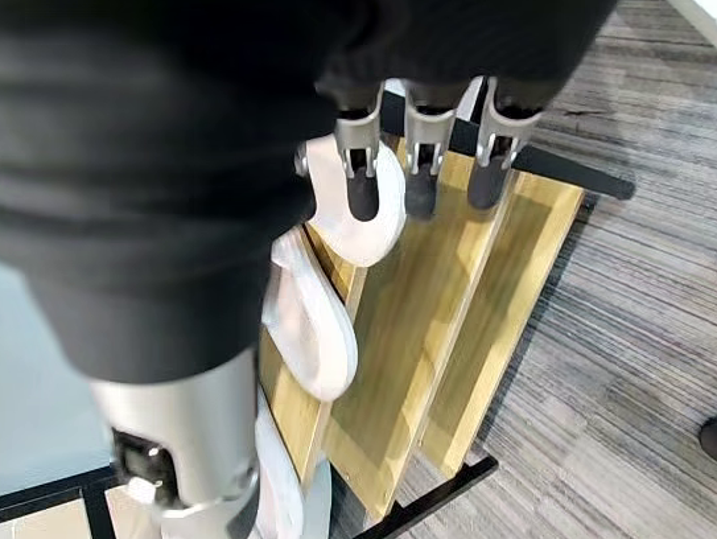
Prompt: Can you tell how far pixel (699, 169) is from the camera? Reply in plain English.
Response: Measured from the camera, pixel (699, 169) is 53.4 cm away.

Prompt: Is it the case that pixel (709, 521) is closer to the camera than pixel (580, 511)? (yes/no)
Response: yes

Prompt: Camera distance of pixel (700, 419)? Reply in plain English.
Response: The distance from the camera to pixel (700, 419) comes out to 53.0 cm.

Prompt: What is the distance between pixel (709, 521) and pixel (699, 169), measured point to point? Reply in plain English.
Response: The vector from pixel (709, 521) to pixel (699, 169) has a length of 44.3 cm.

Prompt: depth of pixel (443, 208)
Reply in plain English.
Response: The depth of pixel (443, 208) is 48.2 cm.

